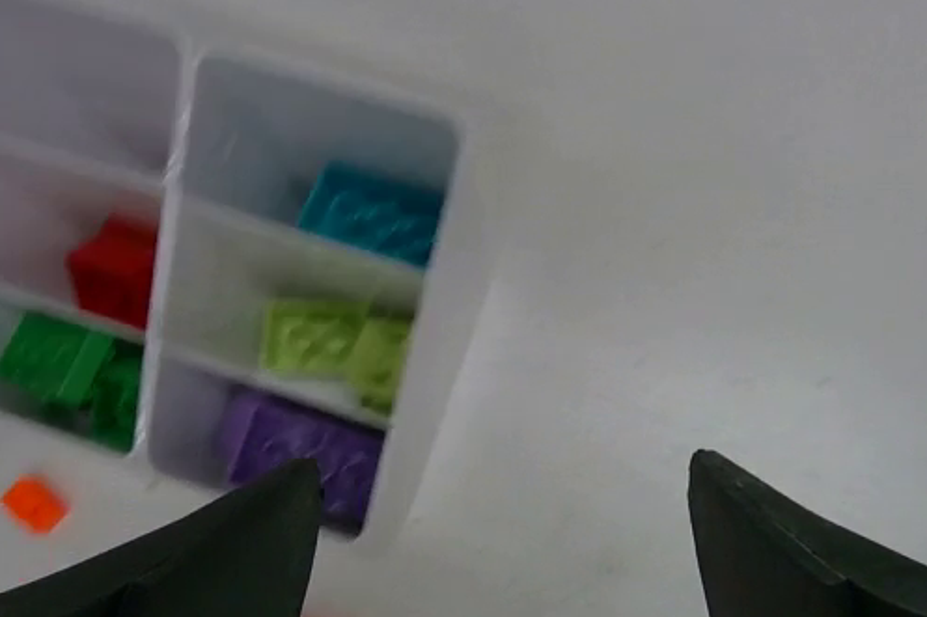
The small orange brick at pixel [30, 498] lies to the gripper's left.
To line up with the white plastic divided tray at pixel [84, 116], the gripper must shift left.
For the fingers to line up with the green brick at pixel [312, 336], the hand should shift 9.3 cm left.
The forward offset of the small orange brick at pixel [30, 498] from the gripper's fingertips along the gripper's pointing direction is 9.5 cm.
